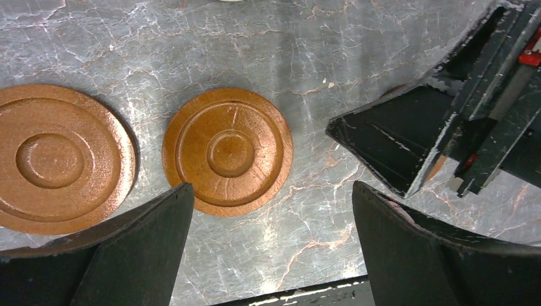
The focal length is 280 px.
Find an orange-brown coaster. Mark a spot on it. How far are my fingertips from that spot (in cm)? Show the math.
Where the fingertips would meet: at (271, 188), depth: about 14.9 cm
Orange-brown coaster: at (228, 151), depth: about 23.5 cm
Ahead = object depth - fingertip depth = 23.5 - 14.9 = 8.6 cm
Right of the fingertips: about -3.8 cm
Down from the fingertips: about -2.1 cm
Straight-line distance = sqrt(ahead^2 + right^2 + down^2) = sqrt(8.6^2 + (-3.8)^2 + (-2.1)^2) = 9.6 cm
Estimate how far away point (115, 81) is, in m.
0.20
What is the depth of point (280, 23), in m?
0.23
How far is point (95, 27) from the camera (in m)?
0.20
